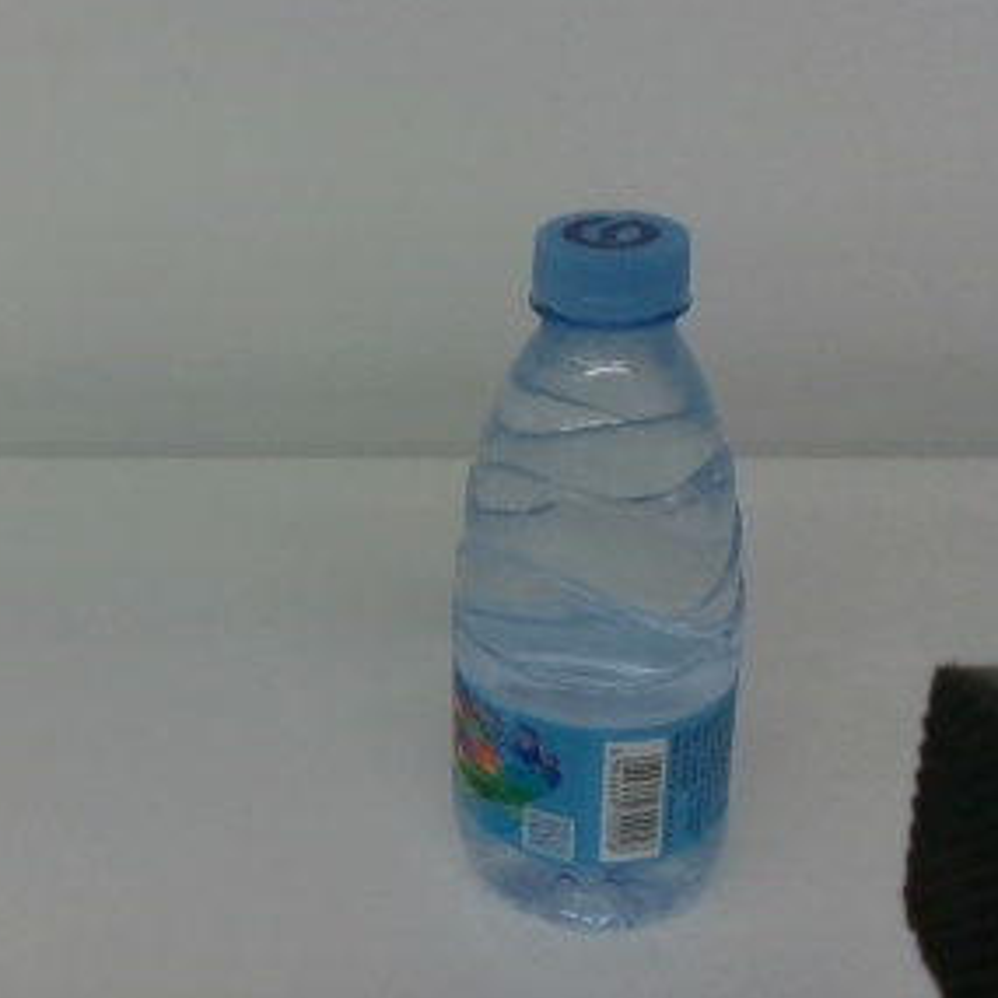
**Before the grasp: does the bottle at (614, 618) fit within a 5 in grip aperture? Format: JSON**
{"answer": true}

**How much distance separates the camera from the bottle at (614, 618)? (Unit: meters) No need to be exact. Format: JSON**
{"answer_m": 0.34}

